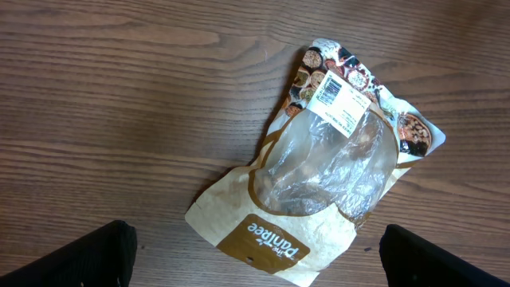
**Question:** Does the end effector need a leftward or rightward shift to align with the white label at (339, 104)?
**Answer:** Right.

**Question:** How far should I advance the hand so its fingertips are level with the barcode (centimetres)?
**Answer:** 14.4 cm.

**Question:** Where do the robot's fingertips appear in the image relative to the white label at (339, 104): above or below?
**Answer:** Below.

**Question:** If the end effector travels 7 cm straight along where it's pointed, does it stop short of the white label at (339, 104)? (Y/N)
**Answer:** Y.

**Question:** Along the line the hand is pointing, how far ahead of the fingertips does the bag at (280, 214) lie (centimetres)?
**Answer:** 10.2 cm.

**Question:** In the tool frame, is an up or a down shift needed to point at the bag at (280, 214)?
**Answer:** Down.

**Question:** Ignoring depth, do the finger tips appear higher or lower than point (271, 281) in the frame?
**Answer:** Higher.

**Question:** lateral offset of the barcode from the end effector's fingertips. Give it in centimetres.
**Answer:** Right: 6.3 cm.

